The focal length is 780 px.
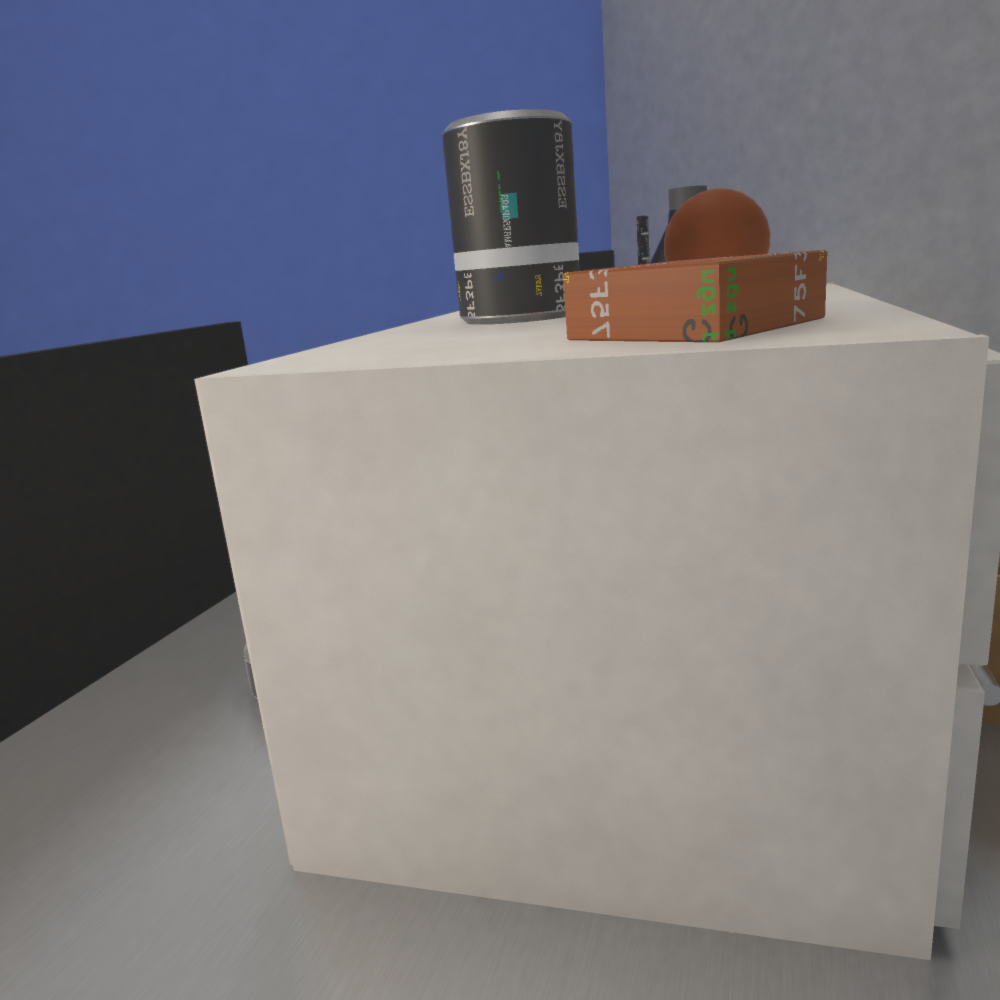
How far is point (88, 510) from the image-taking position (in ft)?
2.35

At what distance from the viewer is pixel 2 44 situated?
9.449ft

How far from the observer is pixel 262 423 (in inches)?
11.91

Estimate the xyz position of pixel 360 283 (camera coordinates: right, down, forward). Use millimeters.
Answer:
(-671, -1041, 3765)

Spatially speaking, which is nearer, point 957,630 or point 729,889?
point 957,630

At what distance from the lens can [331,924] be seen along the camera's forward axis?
339mm

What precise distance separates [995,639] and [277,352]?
3.54m

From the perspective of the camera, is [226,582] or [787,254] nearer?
[787,254]

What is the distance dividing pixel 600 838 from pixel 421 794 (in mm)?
78

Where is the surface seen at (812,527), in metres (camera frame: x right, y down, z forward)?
(0.104, 0.009, 0.260)

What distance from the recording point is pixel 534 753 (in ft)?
1.04

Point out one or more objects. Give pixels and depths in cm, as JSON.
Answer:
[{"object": "can", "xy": [511, 214], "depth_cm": 42.6}]

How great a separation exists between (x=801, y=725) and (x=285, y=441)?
0.718 feet

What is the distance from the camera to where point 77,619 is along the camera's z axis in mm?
708

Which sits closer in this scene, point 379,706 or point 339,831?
point 379,706

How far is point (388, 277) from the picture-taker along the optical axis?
3831 mm

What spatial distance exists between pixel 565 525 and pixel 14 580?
565mm

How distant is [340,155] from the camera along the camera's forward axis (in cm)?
359.3
